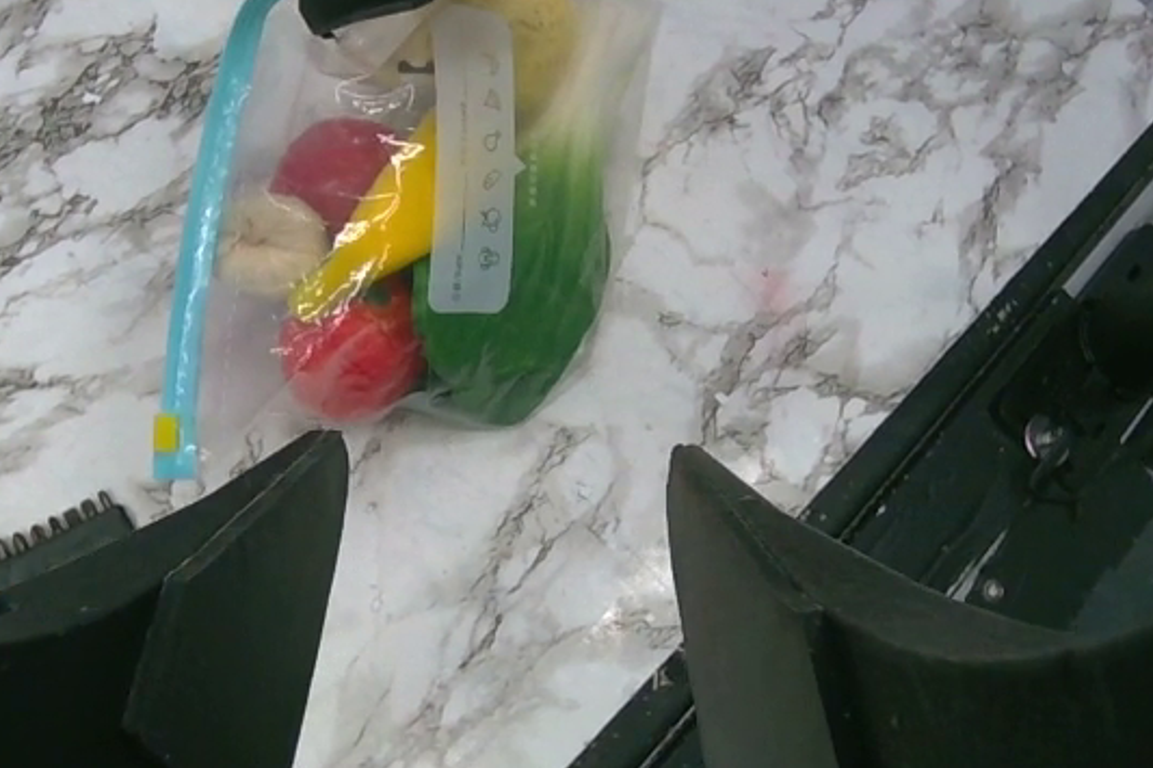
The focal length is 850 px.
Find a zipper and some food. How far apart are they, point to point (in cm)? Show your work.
Zipper: at (202, 243), depth ≈ 33.2 cm
Food: at (353, 349), depth ≈ 34.8 cm
Difference in the image plane ≈ 7.0 cm
Depth difference = 34.8 - 33.2 = 1.6 cm
Total distance = √(difference in the image plane² + depth difference²) = √(7.0² + 1.6²) = 7.2 cm
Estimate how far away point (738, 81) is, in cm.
51.9
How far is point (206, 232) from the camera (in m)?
0.332
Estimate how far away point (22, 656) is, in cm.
5.7
